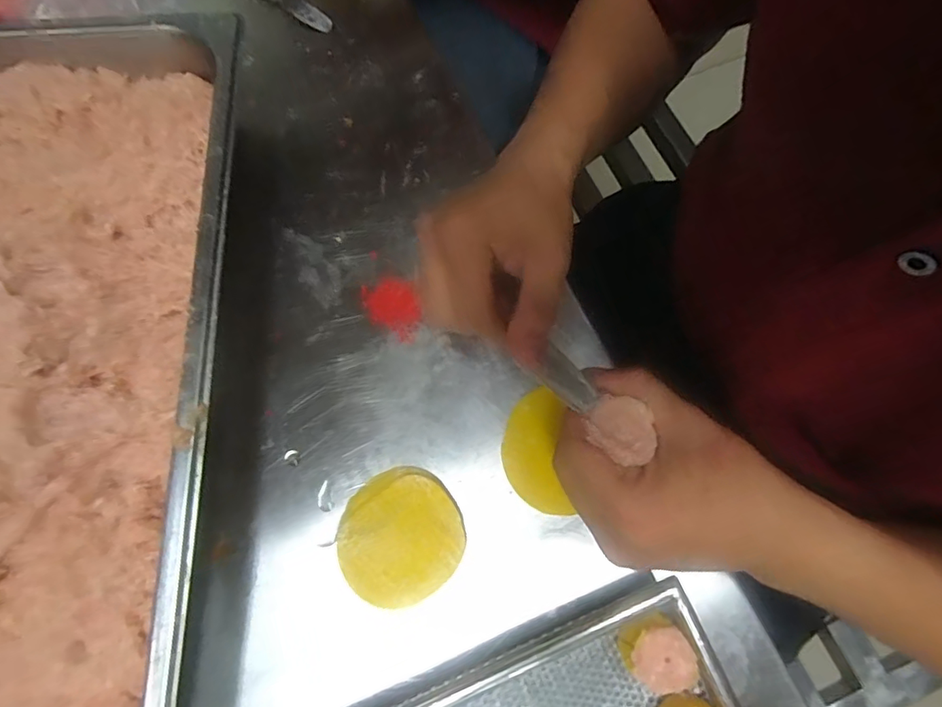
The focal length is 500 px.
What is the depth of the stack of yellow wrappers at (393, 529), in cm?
32.3
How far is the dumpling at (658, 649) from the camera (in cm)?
29.1
